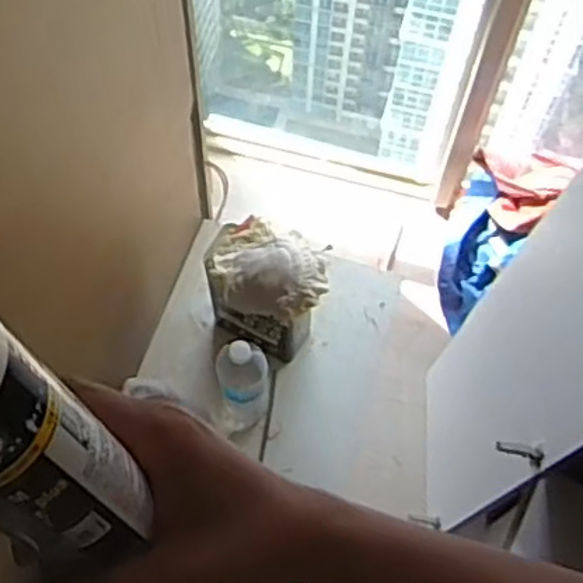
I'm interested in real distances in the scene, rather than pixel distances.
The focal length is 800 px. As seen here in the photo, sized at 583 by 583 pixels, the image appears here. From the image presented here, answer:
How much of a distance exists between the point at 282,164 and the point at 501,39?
2.644 feet

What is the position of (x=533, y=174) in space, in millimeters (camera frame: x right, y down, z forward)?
(567, -278, 1920)

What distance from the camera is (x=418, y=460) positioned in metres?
2.055

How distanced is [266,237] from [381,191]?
4.159 ft

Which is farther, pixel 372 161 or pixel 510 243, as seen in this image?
pixel 372 161

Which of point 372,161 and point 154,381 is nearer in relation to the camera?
point 154,381

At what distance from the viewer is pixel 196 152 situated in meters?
1.349

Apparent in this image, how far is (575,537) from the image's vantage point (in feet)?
4.944

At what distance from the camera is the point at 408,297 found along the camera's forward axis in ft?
7.137

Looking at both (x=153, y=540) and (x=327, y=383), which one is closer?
(x=153, y=540)

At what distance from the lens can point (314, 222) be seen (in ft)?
8.241

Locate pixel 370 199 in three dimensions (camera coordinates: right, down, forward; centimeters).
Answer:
(23.9, -28.2, 245.6)

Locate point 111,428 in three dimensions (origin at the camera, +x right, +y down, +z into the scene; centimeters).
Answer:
(-7.2, 5.5, 31.8)

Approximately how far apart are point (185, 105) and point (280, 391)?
505mm

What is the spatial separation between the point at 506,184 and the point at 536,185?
0.372 ft

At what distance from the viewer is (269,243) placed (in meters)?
1.216

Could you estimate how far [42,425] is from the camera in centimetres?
23.9

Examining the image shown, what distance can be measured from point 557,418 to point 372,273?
0.383 m

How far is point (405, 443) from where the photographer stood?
206.5 centimetres

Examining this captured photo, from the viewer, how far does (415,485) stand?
204.5 cm

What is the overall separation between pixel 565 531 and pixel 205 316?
2.488 feet

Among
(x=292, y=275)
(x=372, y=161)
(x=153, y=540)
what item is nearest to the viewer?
(x=153, y=540)

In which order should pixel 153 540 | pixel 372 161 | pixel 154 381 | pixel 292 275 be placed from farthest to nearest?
pixel 372 161, pixel 154 381, pixel 292 275, pixel 153 540
